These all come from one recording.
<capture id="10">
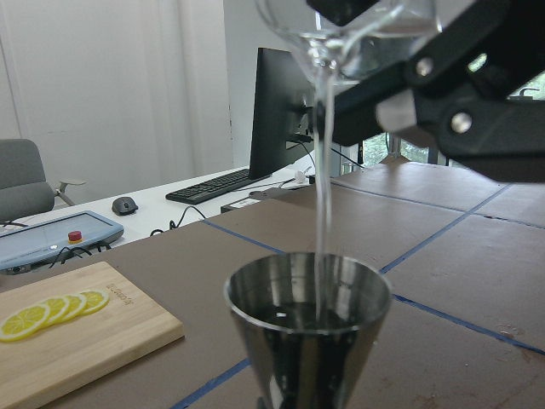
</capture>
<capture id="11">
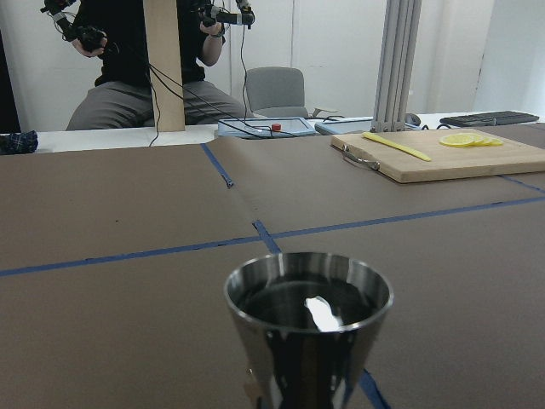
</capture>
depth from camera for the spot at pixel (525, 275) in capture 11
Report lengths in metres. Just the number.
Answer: 0.346
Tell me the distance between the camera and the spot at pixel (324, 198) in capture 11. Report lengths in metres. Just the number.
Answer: 0.505
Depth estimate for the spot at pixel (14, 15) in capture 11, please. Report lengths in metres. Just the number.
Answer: 2.062
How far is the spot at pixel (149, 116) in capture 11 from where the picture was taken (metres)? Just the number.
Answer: 1.575
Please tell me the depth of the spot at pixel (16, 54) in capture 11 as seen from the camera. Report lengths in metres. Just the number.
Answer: 2.125
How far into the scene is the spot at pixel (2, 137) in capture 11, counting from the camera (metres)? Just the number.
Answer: 0.966
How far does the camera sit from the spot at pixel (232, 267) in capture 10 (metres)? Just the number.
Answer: 0.625
